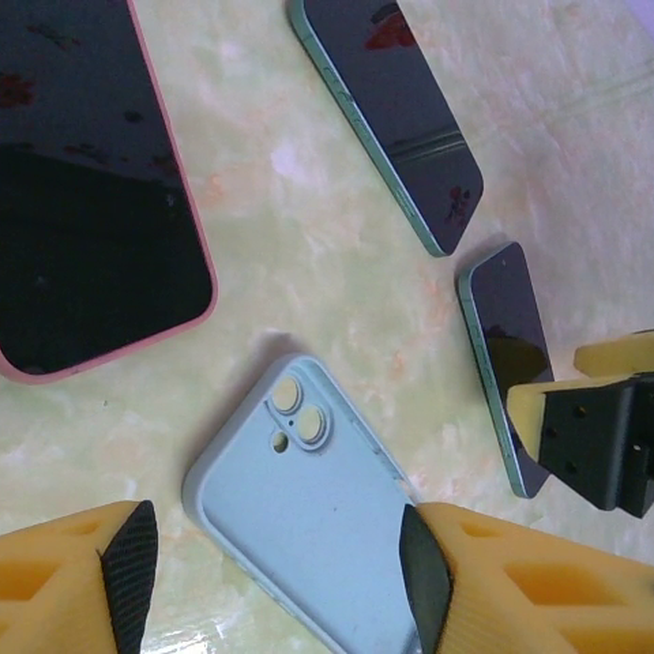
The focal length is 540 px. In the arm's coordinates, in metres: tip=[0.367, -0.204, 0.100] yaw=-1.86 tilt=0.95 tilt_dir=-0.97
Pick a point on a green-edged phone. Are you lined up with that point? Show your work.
Green-edged phone: at (397, 116)
Where the gripper would land if lowered vertically: (92, 462)
Error right in the image ≈ 0.133 m
Error up in the image ≈ 0.159 m
Image right, in the arm's axes = (cos(yaw), sin(yaw)) = (cos(-1.86), sin(-1.86)) = (-0.285, -0.958)
Image up, in the arm's axes = (-sin(yaw), cos(yaw)) = (0.958, -0.285)
Move = error right * image right + error up * image up = 0.133 * (-0.285, -0.958) + 0.159 * (0.958, -0.285) = (0.114, -0.173) m
New position = tip + move = (0.367, -0.204) + (0.114, -0.173) = (0.481, -0.377) m
Length of the move = sqrt(0.114^2 + (-0.173)^2) = 0.207 m
Lined up (within 0.02 m)? 0.207 >= 0.02, so no
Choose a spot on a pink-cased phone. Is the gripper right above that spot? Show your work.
Pink-cased phone: at (42, 176)
Where the gripper would land if lowered vertically: (92, 462)
Error right in the image ≈ -0.024 m
Error up in the image ≈ 0.078 m
Image right, in the arm's axes = (cos(yaw), sin(yaw)) = (cos(-1.86), sin(-1.86)) = (-0.285, -0.958)
Image up, in the arm's axes = (-sin(yaw), cos(yaw)) = (0.958, -0.285)
Move = error right * image right + error up * image up = -0.024 * (-0.285, -0.958) + 0.078 * (0.958, -0.285) = (0.082, 0.001) m
New position = tip + move = (0.367, -0.204) + (0.082, 0.001) = (0.449, -0.203) m
Length of the move = sqrt(0.082^2 + 0.001^2) = 0.082 m
Lined up (within 0.02 m)? 0.082 >= 0.02, so no
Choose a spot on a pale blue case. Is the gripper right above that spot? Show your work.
Pale blue case: at (308, 525)
Where the gripper would land if lowered vertically: (92, 462)
Error right in the image ≈ 0.088 m
Error up in the image ≈ -0.027 m
Image right, in the arm's axes = (cos(yaw), sin(yaw)) = (cos(-1.86), sin(-1.86)) = (-0.285, -0.958)
Image up, in the arm's axes = (-sin(yaw), cos(yaw)) = (0.958, -0.285)
Move = error right * image right + error up * image up = 0.088 * (-0.285, -0.958) + (-0.027) * (0.958, -0.285) = (-0.051, -0.077) m
New position = tip + move = (0.367, -0.204) + (-0.051, -0.077) = (0.316, -0.281) m
Length of the move = sqrt((-0.051)^2 + (-0.077)^2) = 0.092 m
Lined up (within 0.02 m)? 0.092 >= 0.02, so no
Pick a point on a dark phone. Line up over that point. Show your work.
Dark phone: at (504, 342)
Where the gripper would land if lowered vertically: (92, 462)
Error right in the image ≈ 0.236 m
Error up in the image ≈ 0.060 m
Image right, in the arm's axes = (cos(yaw), sin(yaw)) = (cos(-1.86), sin(-1.86)) = (-0.285, -0.958)
Image up, in the arm's axes = (-sin(yaw), cos(yaw)) = (0.958, -0.285)
Move = error right * image right + error up * image up = 0.236 * (-0.285, -0.958) + 0.060 * (0.958, -0.285) = (-0.010, -0.243) m
New position = tip + move = (0.367, -0.204) + (-0.010, -0.243) = (0.357, -0.447) m
Length of the move = sqrt((-0.010)^2 + (-0.243)^2) = 0.243 m
Already lined up (within 0.02 m)? 0.243 >= 0.02, so no
